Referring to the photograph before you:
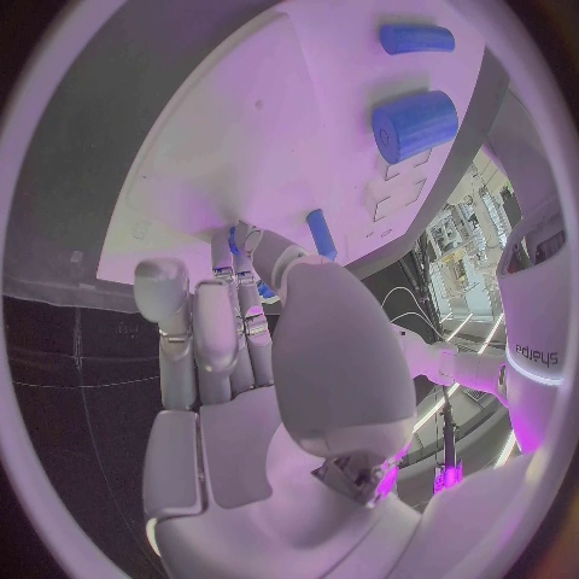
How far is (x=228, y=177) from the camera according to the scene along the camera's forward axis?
0.314 ft

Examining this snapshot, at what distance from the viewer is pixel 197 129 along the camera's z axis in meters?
0.062

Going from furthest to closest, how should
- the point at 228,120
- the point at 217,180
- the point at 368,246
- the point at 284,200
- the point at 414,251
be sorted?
the point at 414,251, the point at 368,246, the point at 284,200, the point at 217,180, the point at 228,120

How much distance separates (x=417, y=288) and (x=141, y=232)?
95.1 cm

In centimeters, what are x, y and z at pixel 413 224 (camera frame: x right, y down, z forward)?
(30.9, -12.3, 30.6)

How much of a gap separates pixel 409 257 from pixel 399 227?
0.588m

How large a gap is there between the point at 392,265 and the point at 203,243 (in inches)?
33.09

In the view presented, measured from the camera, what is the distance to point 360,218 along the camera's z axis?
0.203 meters

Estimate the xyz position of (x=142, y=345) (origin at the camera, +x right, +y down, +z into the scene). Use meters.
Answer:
(-0.629, 0.202, 0.553)

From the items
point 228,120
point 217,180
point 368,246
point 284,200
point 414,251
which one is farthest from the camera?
point 414,251

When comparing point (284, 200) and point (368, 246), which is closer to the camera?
point (284, 200)

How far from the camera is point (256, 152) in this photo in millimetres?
89

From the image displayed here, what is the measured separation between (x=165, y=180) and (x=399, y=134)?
145 millimetres

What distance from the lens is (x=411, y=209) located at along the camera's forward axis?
0.724 feet

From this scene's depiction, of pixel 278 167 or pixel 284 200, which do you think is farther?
pixel 284 200

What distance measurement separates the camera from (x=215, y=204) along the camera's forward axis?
109 mm

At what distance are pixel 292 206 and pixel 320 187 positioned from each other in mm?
29

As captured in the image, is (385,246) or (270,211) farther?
(385,246)

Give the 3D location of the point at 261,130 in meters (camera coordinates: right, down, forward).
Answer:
(-0.013, -0.074, 0.078)

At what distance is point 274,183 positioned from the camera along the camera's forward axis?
11.5 cm

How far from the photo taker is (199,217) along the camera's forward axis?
0.112 metres

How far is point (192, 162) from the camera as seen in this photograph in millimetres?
76
